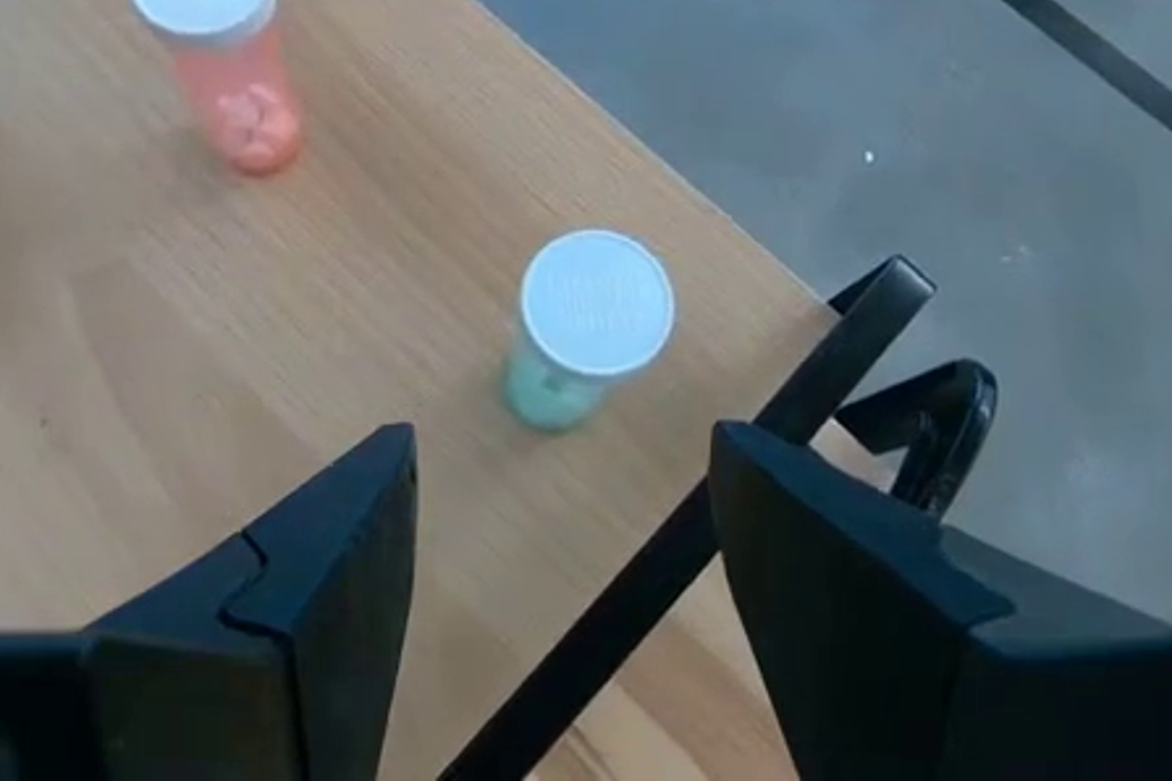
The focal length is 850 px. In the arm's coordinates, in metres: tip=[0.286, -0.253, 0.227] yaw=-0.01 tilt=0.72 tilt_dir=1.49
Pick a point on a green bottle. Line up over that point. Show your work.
Green bottle: at (588, 323)
Going straight down, the gripper lands at: (521, 532)
Offset right in the image ≈ 0.006 m
Offset up in the image ≈ 0.027 m
Image right, in the arm's axes = (cos(yaw), sin(yaw)) = (cos(-0.01), sin(-0.01)) = (1.000, -0.010)
Image up, in the arm's axes = (-sin(yaw), cos(yaw)) = (0.010, 1.000)
Move = offset right × image right + offset up × image up = 0.006 × (1.000, -0.010) + 0.027 × (0.010, 1.000) = (0.006, 0.027) m
New position = tip + move = (0.286, -0.253) + (0.006, 0.027) = (0.292, -0.226) m
Distance to move = √(0.006² + 0.027²) = 0.028 m
Lined up before the move (within 0.02 m)? 0.028 ≥ 0.02, so no
